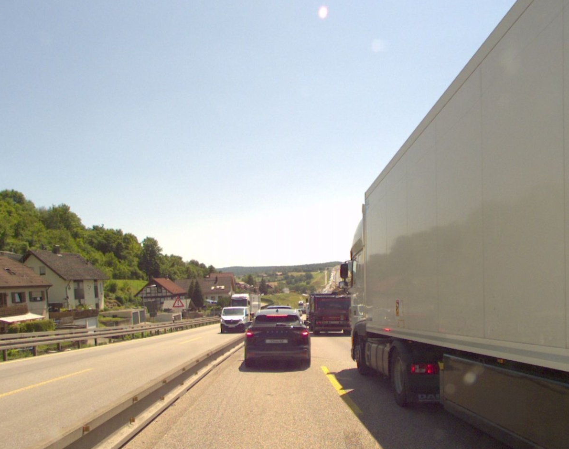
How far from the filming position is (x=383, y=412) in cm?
655

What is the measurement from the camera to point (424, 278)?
5973 mm

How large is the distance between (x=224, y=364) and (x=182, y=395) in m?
5.04

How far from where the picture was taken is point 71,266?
76973mm

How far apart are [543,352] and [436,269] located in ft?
7.43

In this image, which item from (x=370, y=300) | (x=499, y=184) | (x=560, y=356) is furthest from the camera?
(x=370, y=300)

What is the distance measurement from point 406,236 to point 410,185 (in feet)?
2.33

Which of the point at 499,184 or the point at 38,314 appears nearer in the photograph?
the point at 499,184

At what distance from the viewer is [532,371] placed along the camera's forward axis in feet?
12.7

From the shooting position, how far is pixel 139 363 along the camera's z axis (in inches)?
532

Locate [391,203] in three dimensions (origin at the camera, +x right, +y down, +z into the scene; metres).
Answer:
(1.73, -0.31, 7.81)

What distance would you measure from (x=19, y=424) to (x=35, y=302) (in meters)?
55.2

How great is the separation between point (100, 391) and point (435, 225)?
7.02m

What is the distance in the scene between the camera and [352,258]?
1198 centimetres

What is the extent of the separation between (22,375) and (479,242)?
1134cm

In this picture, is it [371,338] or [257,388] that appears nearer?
[257,388]

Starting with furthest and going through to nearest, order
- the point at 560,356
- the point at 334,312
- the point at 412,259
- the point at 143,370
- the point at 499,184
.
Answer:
the point at 334,312 > the point at 143,370 > the point at 412,259 > the point at 499,184 > the point at 560,356

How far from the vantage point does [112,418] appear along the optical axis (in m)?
4.88

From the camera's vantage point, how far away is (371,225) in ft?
30.4

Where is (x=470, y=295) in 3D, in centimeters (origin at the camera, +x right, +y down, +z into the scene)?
(184, 70, 460)

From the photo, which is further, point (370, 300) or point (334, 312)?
point (334, 312)

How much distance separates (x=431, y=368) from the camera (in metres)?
6.13

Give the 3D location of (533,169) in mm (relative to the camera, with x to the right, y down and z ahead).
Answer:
(1862, -383, 3677)
